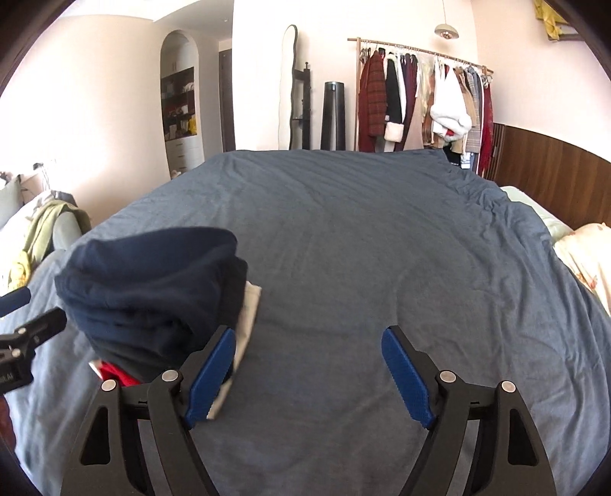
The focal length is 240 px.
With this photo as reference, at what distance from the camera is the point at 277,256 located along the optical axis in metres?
0.425

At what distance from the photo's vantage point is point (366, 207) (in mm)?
619

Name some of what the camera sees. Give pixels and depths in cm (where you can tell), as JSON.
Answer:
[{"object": "pants", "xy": [152, 282]}, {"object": "wooden headboard", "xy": [554, 172]}, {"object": "clothes rack", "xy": [420, 91], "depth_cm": 102.3}]

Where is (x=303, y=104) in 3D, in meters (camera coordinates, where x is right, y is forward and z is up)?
(-0.038, 1.523, 1.216)

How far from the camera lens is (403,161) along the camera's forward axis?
1133mm

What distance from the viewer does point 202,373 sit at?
0.235ft

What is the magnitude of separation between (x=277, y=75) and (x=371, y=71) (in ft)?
2.544

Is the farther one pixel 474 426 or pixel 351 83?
pixel 351 83

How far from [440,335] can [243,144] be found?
2.057m

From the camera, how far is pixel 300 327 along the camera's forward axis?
29.8 centimetres

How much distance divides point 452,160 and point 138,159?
2.716 metres

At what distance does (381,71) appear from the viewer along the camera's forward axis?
1012 millimetres

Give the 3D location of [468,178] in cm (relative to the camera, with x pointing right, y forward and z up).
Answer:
(72.4, 84.4, 38.4)

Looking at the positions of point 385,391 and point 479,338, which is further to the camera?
point 479,338

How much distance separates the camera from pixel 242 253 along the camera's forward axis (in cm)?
43.2

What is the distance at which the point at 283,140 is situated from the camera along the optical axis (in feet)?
5.569

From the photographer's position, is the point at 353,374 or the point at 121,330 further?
the point at 353,374

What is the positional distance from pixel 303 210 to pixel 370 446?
53.2 centimetres
